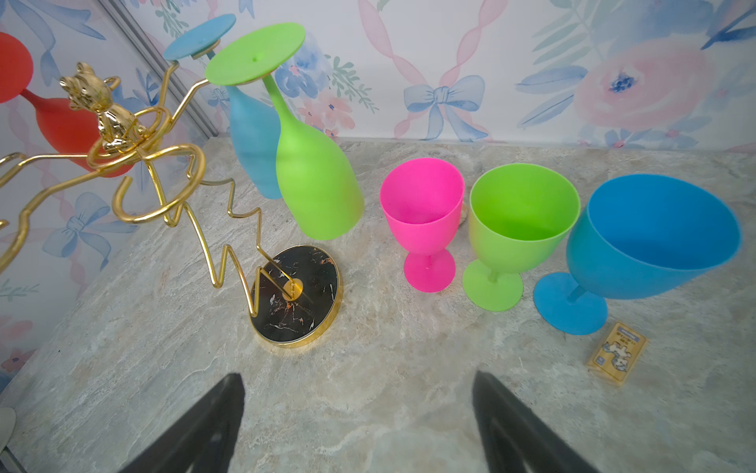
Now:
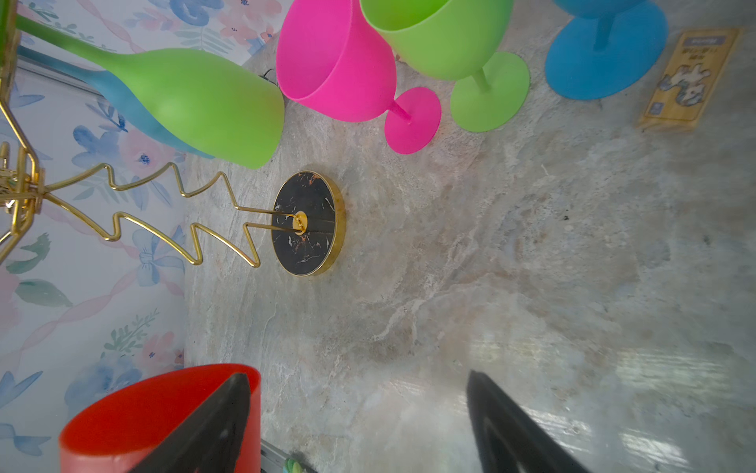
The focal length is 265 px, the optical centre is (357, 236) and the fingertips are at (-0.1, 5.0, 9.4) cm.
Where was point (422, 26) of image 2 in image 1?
[505, 239]
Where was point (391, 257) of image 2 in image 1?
[372, 370]
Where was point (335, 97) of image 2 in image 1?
[416, 234]
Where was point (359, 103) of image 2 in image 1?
[422, 245]
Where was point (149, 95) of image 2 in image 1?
[291, 152]
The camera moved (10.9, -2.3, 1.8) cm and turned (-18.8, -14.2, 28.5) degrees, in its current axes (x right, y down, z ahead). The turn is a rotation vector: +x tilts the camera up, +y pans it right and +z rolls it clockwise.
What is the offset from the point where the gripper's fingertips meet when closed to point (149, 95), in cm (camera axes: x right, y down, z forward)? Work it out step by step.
Same point in image 1: (291, 152)
Lens distortion: small
Corrected for the turn = (291, 152) rotated by (18.8, 14.2, -28.5) degrees = (294, 85)
Parallax in x = 294 - 149 = 145 px
Pixels from centre = 294 - 357 = -63 px
Depth = (focal length · move right - pixels from centre · move ahead) / parallax = (265 · 10.9 - (-63) · 1.8) / 145 = (2888.5 - (-113.4)) / 145 = 3001.9 / 145 = 20.7 cm
Right of the camera ≈ -16.2 cm
Down from the camera ≈ -10.4 cm
Offset = (right, down, depth) - fingertips = (-16.2, -10.4, 20.7) - (-0.1, 5.0, 9.4) = (-16.1, -15.4, 11.3) cm
Would the fingertips close on that exact spot? no
